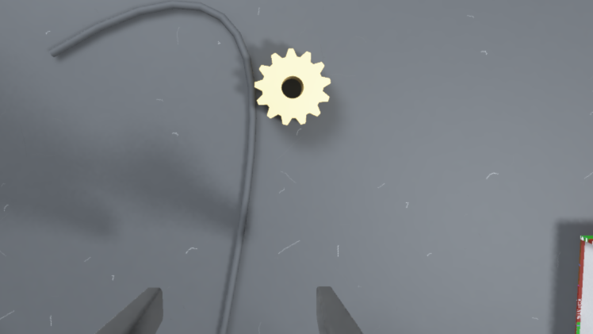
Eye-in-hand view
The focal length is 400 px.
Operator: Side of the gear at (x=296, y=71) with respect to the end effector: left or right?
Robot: Right.
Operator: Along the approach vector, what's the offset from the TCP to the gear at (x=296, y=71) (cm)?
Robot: Approximately 4 cm.
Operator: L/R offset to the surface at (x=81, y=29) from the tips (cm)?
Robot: 9 cm to the left.
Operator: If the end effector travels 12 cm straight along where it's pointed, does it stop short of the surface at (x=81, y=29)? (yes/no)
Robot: No.
